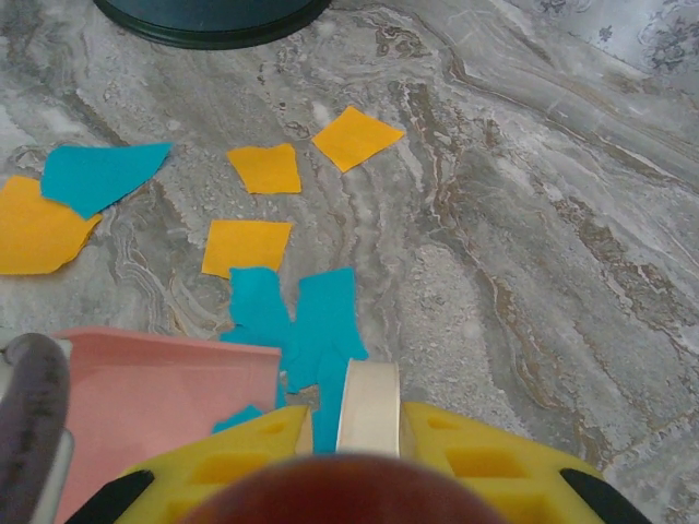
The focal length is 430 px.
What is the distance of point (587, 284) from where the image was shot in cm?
28.8

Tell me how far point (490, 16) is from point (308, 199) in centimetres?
28.7

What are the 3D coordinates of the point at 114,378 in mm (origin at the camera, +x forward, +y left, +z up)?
(229, 128, -63)

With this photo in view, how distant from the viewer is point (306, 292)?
0.27 m

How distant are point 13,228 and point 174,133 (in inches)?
4.81

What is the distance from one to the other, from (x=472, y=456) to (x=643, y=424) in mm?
240

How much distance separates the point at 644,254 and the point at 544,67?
198 millimetres

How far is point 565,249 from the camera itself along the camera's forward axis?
0.984ft

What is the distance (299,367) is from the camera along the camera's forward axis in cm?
24.6

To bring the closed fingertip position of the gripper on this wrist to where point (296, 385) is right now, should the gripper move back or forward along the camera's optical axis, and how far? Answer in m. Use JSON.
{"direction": "forward", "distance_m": 0.147}

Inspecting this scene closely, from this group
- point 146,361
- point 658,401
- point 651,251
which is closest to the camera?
point 146,361

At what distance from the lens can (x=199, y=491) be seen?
0.196 ft

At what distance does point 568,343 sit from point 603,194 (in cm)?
13.1

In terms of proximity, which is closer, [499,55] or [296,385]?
[296,385]

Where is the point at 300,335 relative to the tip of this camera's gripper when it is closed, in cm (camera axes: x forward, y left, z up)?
(16.2, 3.1, -0.8)

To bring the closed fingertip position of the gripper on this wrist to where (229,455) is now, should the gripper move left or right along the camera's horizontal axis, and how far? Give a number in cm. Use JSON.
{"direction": "left", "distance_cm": 2.2}

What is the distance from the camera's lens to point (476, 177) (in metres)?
0.32

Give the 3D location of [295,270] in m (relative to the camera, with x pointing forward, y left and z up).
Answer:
(0.275, 0.036, -0.005)

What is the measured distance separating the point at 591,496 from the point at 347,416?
0.143 feet

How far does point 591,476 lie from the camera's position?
61 millimetres

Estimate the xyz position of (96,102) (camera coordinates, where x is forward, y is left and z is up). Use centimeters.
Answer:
(32.7, 19.7, 12.4)

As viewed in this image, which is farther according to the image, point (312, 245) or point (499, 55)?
point (499, 55)

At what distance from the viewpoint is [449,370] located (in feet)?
0.83

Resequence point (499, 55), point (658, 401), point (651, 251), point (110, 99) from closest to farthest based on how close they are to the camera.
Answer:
point (658, 401), point (651, 251), point (110, 99), point (499, 55)

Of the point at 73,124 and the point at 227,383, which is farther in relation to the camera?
the point at 73,124

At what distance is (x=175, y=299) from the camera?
0.851ft

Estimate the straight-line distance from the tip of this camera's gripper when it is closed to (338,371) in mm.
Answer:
154
